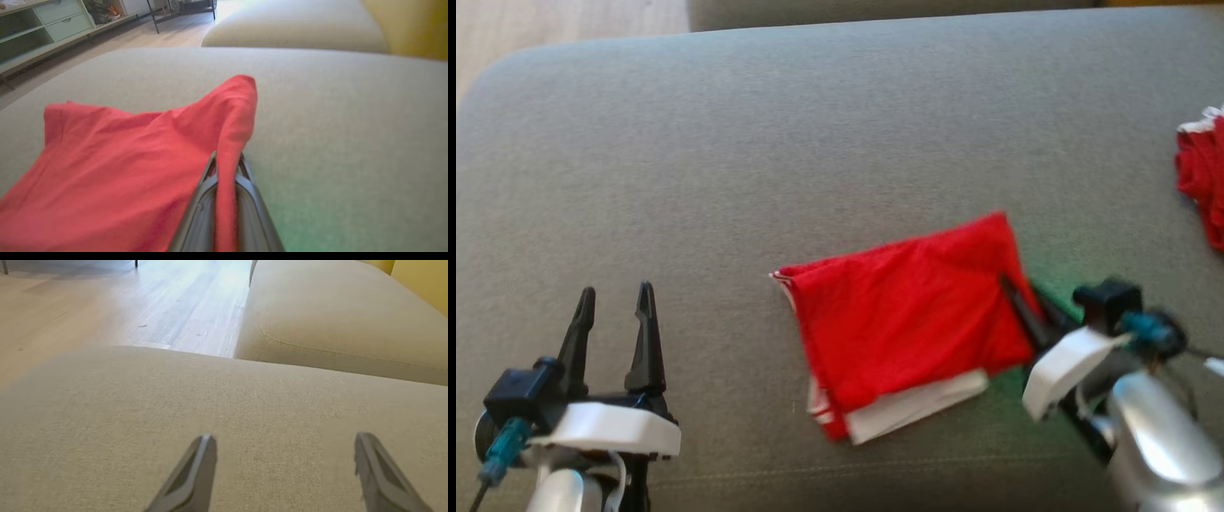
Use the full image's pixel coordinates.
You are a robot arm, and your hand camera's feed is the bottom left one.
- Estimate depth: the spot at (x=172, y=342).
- Roughly 140.5 centimeters
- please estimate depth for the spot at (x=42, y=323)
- Roughly 143.8 centimeters
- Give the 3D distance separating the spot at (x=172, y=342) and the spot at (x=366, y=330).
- Roughly 87.3 centimeters
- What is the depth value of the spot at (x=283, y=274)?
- Roughly 104.9 centimeters
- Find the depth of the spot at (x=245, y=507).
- Roughly 23.6 centimeters
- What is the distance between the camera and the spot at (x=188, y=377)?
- Roughly 40.5 centimeters
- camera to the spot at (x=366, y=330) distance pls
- Roughly 67.3 centimeters
